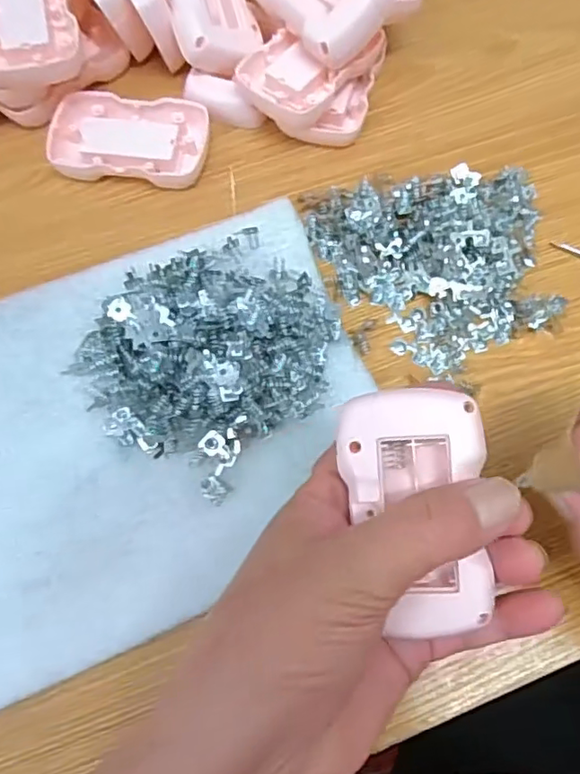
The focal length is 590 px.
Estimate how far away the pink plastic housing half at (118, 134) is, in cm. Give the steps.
Endpoints: (47, 133), (207, 148)
Actual size ~ 9.5 cm
Apparent size = sqrt((207 - 47)**2 + (148 - 133)**2) = 161 px
Distance from the camera = focal length * actual size / apparent size = 590 * 9.5 / 161 = 34.8 cm
